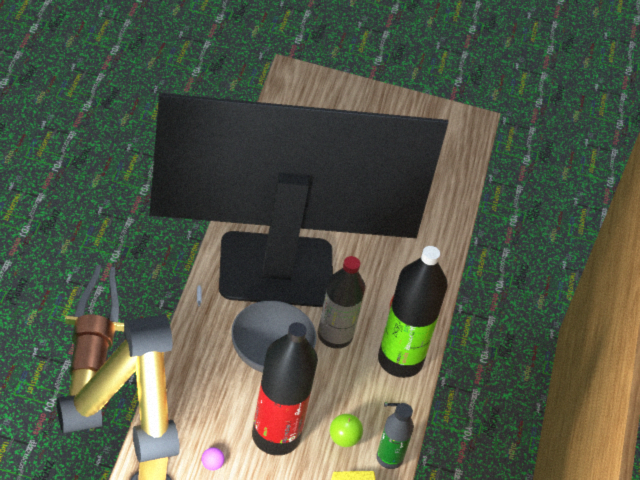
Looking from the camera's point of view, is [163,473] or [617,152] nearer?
[163,473]

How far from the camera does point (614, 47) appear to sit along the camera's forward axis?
15.428 ft

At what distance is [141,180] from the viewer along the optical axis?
411.0 centimetres

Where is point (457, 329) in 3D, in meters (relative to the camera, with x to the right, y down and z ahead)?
(0.338, 0.220, 3.930)

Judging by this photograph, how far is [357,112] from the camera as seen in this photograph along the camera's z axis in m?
2.784

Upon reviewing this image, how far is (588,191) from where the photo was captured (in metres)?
4.301

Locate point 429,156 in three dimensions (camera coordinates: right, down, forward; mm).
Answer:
(196, -150, 2863)

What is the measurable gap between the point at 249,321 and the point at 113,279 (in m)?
0.298

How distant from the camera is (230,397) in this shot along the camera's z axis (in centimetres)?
289.9

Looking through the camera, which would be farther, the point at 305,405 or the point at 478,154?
the point at 478,154

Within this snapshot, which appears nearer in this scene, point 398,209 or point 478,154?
point 398,209

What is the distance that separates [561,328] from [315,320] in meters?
1.078

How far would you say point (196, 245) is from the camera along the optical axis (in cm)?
399.3

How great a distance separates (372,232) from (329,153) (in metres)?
0.230

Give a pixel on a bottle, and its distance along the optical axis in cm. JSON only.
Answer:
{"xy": [396, 437], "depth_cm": 277.0}

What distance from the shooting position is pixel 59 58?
4361mm

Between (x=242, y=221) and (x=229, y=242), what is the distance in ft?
0.462

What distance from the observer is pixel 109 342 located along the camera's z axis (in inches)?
107.81
